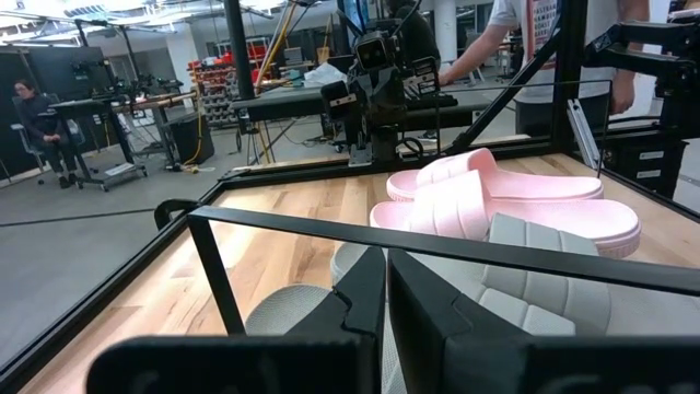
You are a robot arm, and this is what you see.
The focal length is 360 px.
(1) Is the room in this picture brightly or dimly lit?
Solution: The room is brightly lit, with lights along the ceiling.
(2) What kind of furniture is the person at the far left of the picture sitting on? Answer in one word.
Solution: Chair
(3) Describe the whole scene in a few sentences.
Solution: A wooden tabletop with a black frame holds pink and grey slide sandals, with a dark gripper in the foreground. Behind it is a large indoor workspace with robotic equipment, desks and shelves. One person is seated at the far left and someone else stands close to the table.
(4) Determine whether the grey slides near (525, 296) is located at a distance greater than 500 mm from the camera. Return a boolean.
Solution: false
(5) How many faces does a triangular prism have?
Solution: A triangular prism has five faces.
